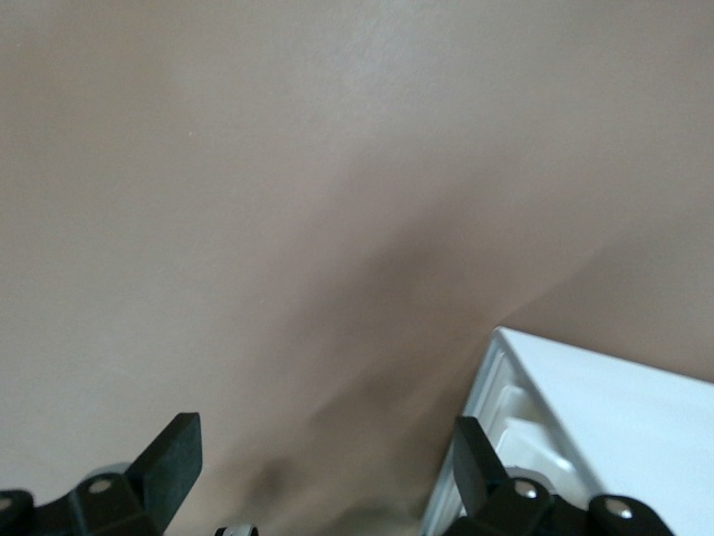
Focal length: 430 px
Find the depth of pixel x=84, y=398. (Unit: mm)
468
What's the z-distance of pixel x=453, y=49 from the camera (mm)?
349
Who's closer to the camera, pixel x=501, y=53 or pixel x=650, y=331?
pixel x=501, y=53
Work out how far pixel x=84, y=398 is from pixel x=623, y=40. (Unit: mm)
619
Distance of pixel x=451, y=251 relative to pixel x=501, y=53 (mm)?
171
Which has the larger depth value, pixel x=451, y=251 or pixel x=85, y=476?
pixel x=85, y=476
Find the depth of pixel x=623, y=40. (Unit: mm)
342
how far apart pixel x=85, y=476 and pixel x=453, y=49
(Unit: mm)
600
